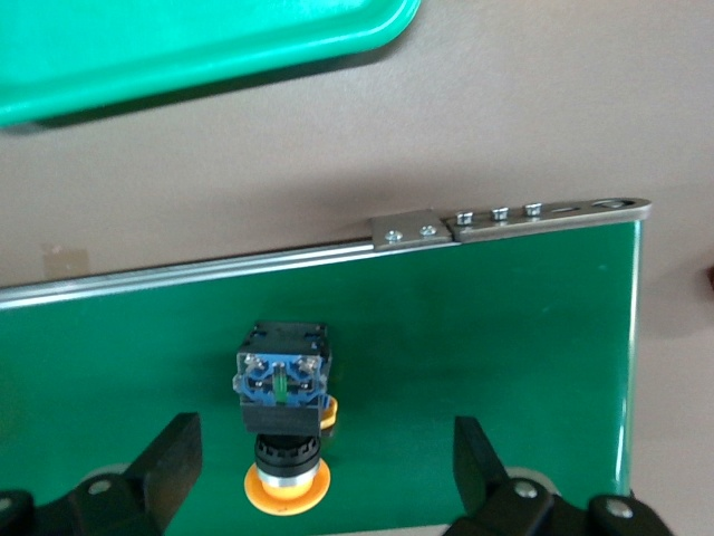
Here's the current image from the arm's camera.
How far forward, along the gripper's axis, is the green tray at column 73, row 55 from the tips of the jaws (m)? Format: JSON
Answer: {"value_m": 0.083}
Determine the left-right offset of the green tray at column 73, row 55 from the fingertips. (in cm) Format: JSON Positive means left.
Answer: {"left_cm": 14.0}
